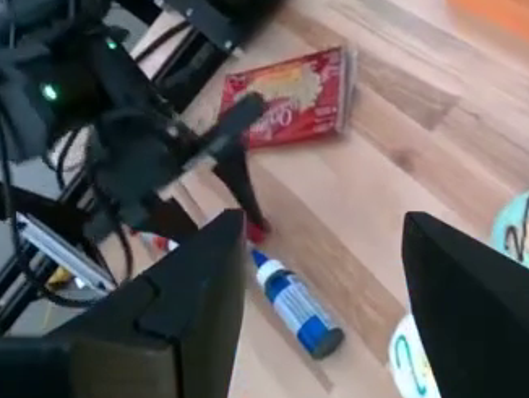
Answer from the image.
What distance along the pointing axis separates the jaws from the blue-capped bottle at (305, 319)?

27.2 centimeters

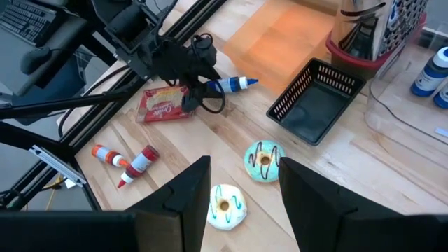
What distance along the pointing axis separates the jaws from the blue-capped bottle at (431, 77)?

27.2 centimeters

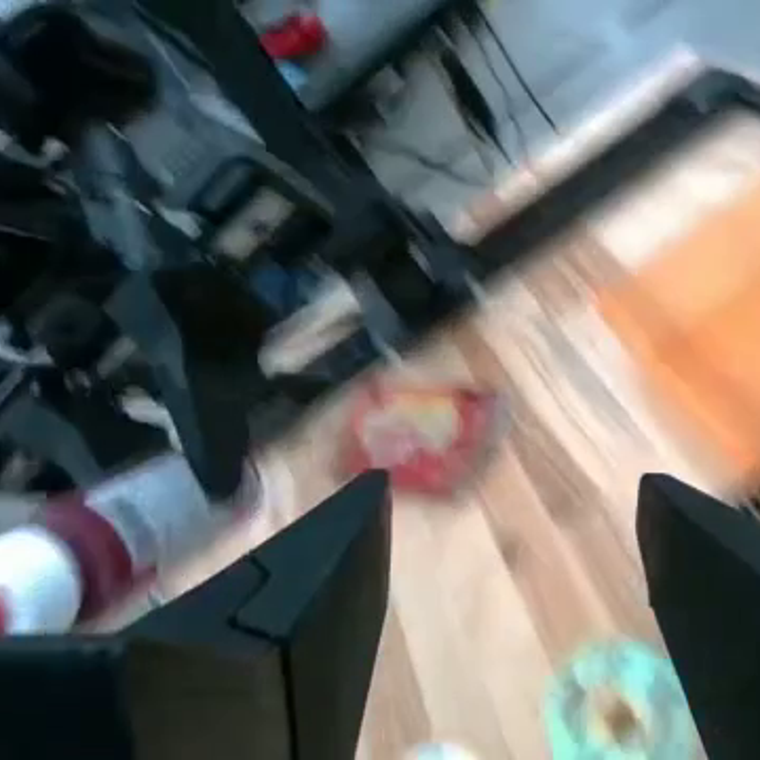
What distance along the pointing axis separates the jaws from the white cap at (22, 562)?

4.4 centimeters

